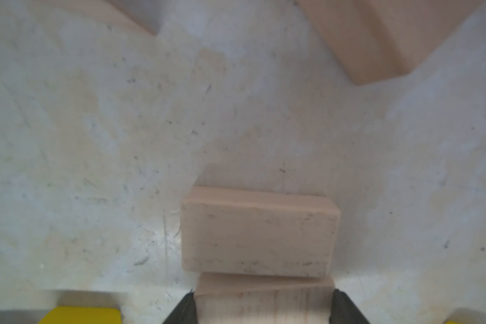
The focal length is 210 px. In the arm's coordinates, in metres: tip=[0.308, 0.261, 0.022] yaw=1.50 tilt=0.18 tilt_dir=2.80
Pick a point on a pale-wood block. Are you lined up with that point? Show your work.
Pale-wood block: pixel (263, 316)
Where the gripper would land: (268, 291)
Offset right in the picture ≈ -0.003 m
Offset up in the picture ≈ -0.001 m
Picture right, in the arm's axes = (cos(yaw), sin(yaw)) = (cos(1.50), sin(1.50)) = (0.071, 0.997)
Picture up, in the arm's axes = (-sin(yaw), cos(yaw)) = (-0.997, 0.071)
Move = offset right · picture right + offset up · picture up = -0.003 · (0.071, 0.997) + (-0.001) · (-0.997, 0.071) = (0.001, -0.003) m
Goal = tip + move = (0.308, 0.261) + (0.001, -0.003) = (0.309, 0.258) m
Distance to move = √(0.001² + (-0.003)²) = 0.003 m
Lined up (within 0.02 m)? 0.003 < 0.02, so yes
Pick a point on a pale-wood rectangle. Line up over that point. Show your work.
Pale-wood rectangle: pixel (260, 234)
Where the gripper would land: (268, 291)
Offset right in the picture ≈ -0.004 m
Offset up in the picture ≈ 0.032 m
Picture right, in the arm's axes = (cos(yaw), sin(yaw)) = (cos(1.50), sin(1.50)) = (0.071, 0.997)
Picture up, in the arm's axes = (-sin(yaw), cos(yaw)) = (-0.997, 0.071)
Move = offset right · picture right + offset up · picture up = -0.004 · (0.071, 0.997) + 0.032 · (-0.997, 0.071) = (-0.032, -0.002) m
Goal = tip + move = (0.308, 0.261) + (-0.032, -0.002) = (0.276, 0.259) m
Distance to move = √((-0.032)² + (-0.002)²) = 0.032 m
Lined up before moving (within 0.02 m)? 0.032 ≥ 0.02, so no
